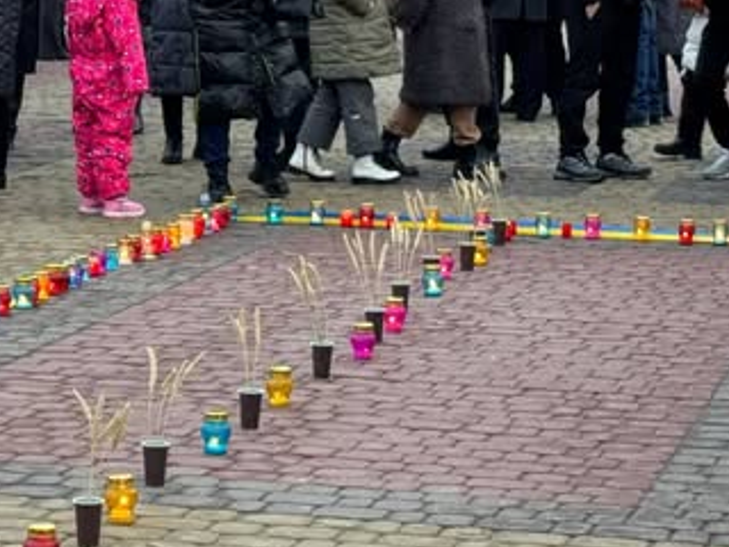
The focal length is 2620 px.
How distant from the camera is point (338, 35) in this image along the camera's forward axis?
1585 cm

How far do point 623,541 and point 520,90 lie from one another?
1229 cm

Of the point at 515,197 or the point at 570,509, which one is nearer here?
the point at 570,509

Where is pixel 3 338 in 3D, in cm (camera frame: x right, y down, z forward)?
(-156, 28, 1129)

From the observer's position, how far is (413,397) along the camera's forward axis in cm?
1007

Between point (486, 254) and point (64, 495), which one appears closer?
point (64, 495)

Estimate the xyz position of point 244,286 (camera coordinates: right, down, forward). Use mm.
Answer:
(-578, 61, 12659)

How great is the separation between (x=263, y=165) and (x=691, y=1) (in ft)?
9.35

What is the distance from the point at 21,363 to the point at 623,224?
200 inches

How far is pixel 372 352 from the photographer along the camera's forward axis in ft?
35.6

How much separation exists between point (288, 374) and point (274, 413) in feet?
0.63

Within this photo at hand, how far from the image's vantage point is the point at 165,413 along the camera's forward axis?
9.54 metres

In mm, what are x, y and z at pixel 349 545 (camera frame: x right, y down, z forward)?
(-44, 817, 7867)

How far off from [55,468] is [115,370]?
5.76 feet

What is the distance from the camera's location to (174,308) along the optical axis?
473 inches

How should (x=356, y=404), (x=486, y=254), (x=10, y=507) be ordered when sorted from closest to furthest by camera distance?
(x=10, y=507) → (x=356, y=404) → (x=486, y=254)

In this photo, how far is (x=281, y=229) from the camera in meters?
14.6

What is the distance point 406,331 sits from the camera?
11440 millimetres

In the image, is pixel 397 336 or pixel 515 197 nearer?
pixel 397 336

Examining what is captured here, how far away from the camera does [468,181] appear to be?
1509 centimetres

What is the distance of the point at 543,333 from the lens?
11478 mm

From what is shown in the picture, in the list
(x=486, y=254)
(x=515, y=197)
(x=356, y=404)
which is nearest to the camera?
(x=356, y=404)

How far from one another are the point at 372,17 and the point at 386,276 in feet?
11.3
